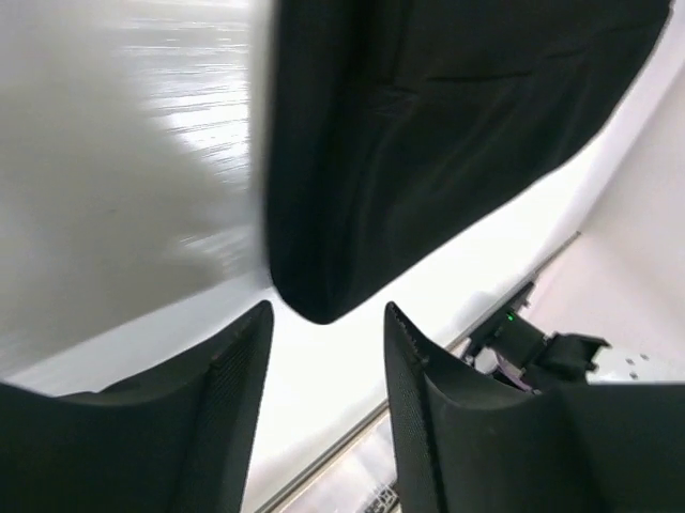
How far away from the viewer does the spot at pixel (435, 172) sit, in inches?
Roughly 7.3 in from the viewpoint.
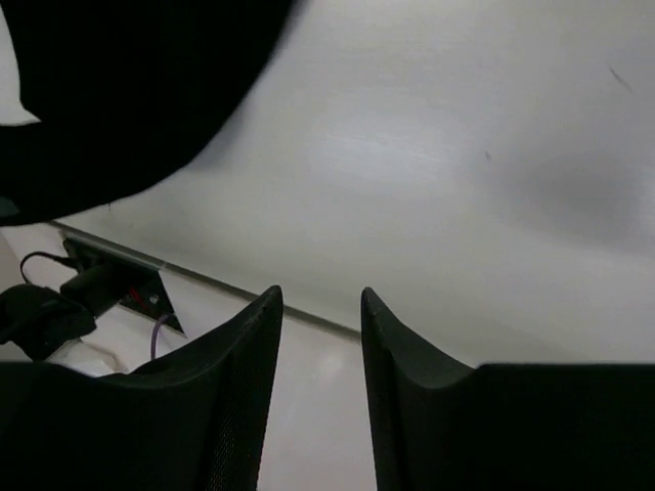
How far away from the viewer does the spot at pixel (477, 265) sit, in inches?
Roughly 11.1 in from the viewpoint.
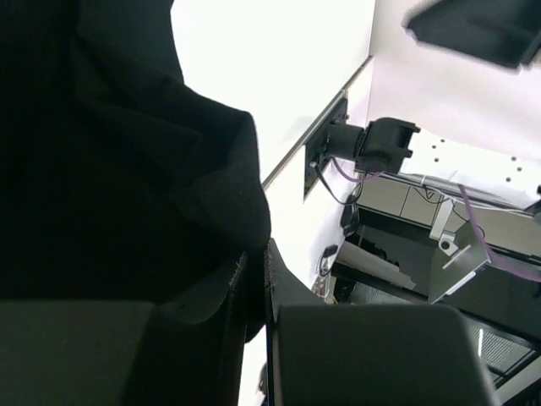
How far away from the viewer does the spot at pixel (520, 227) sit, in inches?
Roughly 113.4 in from the viewpoint.
